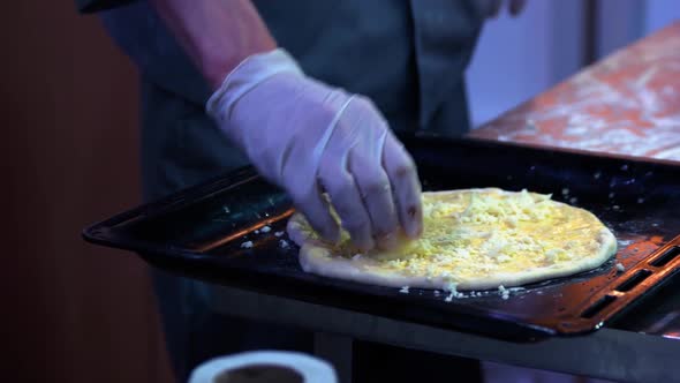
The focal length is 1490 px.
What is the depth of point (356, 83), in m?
1.51
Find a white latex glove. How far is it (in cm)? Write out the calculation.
Position in the image: (320, 149)
Edge pixels: (231, 73), (420, 232)
Apparent size = sqrt((420 - 231)^2 + (232 - 73)^2) = 247 px
Physical size ≈ 18.7 cm
Distance = focal length * physical size / apparent size = 1490 * 18.7 / 247 = 112.8 cm
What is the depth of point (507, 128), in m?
1.48
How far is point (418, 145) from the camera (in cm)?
133.4
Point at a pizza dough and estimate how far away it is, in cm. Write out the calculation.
Position in the image: (470, 243)
Edge pixels: (300, 257), (611, 232)
Apparent size = sqrt((611 - 300)^2 + (257 - 232)^2) = 312 px
Physical size ≈ 24.0 cm
Distance = focal length * physical size / apparent size = 1490 * 24.0 / 312 = 114.6 cm
